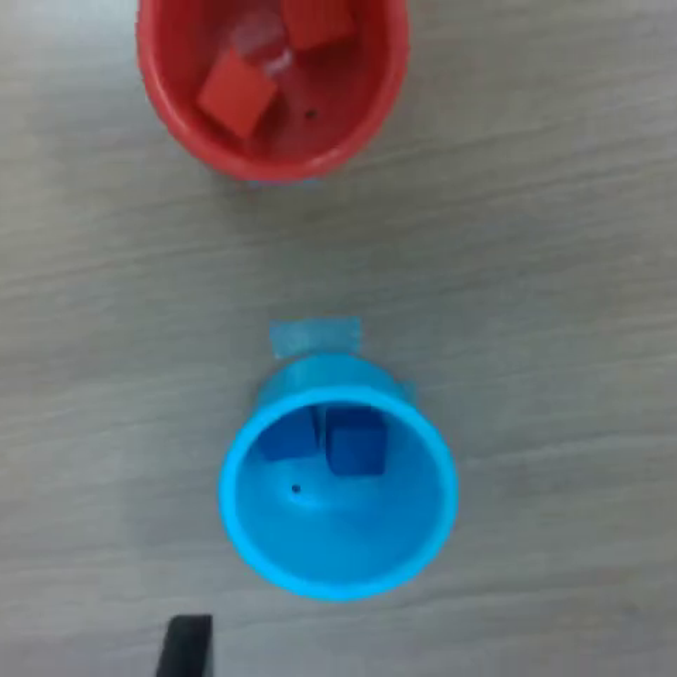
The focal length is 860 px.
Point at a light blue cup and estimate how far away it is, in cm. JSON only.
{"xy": [332, 536], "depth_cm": 41.6}
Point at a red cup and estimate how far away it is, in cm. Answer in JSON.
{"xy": [334, 71], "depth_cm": 37.2}
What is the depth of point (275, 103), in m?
0.376
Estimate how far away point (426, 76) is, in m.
0.378
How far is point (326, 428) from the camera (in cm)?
41.2
